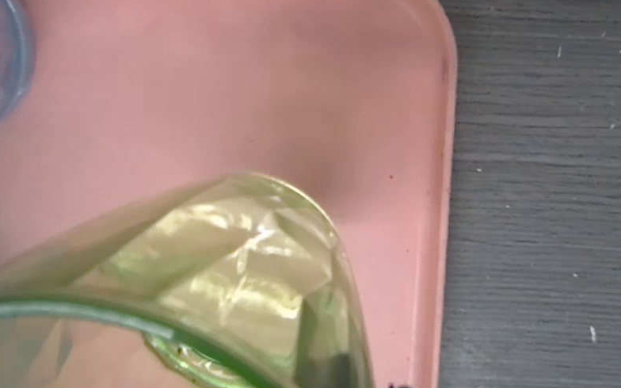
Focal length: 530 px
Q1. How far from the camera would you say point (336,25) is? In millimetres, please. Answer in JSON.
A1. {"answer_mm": 193}

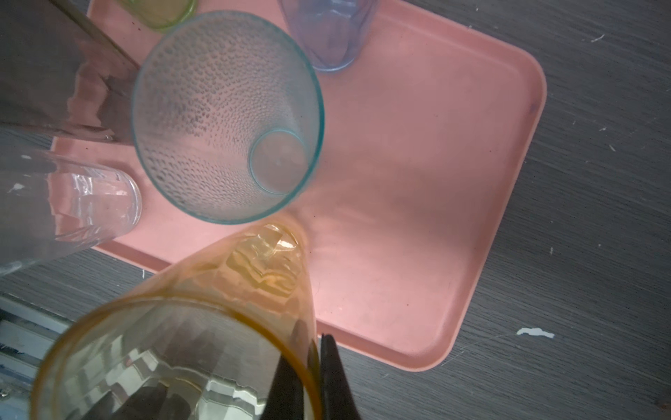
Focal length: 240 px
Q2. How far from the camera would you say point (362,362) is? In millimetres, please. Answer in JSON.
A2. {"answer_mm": 219}

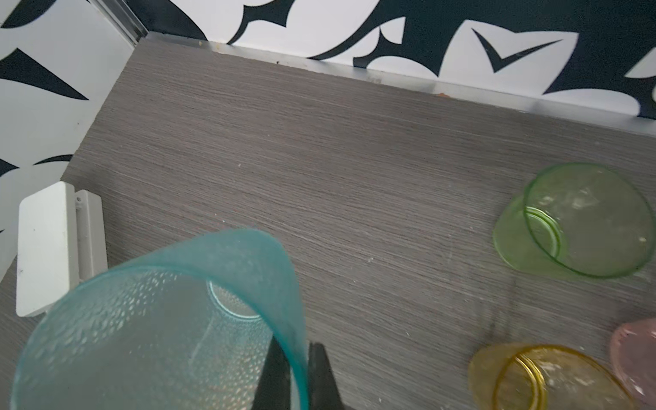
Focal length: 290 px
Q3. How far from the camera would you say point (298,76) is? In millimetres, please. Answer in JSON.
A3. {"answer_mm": 405}

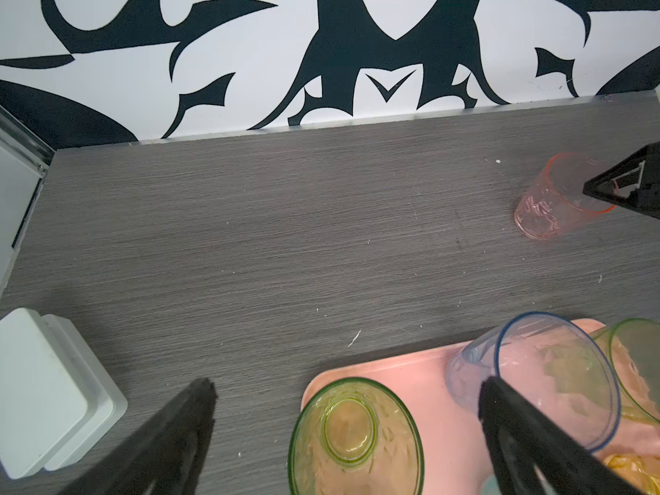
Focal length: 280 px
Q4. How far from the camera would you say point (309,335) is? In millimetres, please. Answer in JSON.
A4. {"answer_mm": 341}

